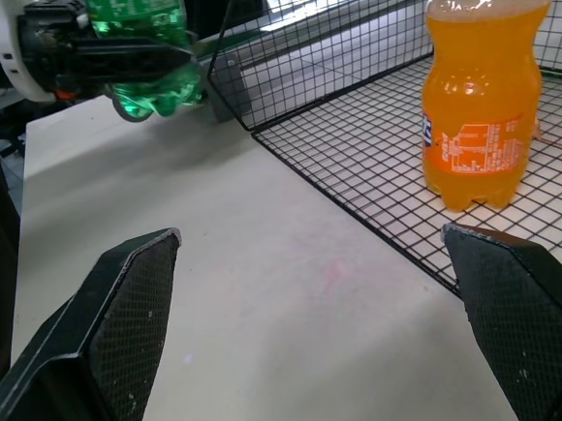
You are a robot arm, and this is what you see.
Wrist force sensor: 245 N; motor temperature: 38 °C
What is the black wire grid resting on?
The black wire grid is resting on a white tabletop.
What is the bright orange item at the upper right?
A bottle of orange drink
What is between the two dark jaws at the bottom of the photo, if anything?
Nothing is held between the jaws; they are open and empty.
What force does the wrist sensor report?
The wrist force sensor reports 245 N.
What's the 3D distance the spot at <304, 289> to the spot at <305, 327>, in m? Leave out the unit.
0.026
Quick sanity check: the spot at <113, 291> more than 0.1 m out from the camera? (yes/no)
no
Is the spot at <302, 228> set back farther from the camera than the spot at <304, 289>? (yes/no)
yes
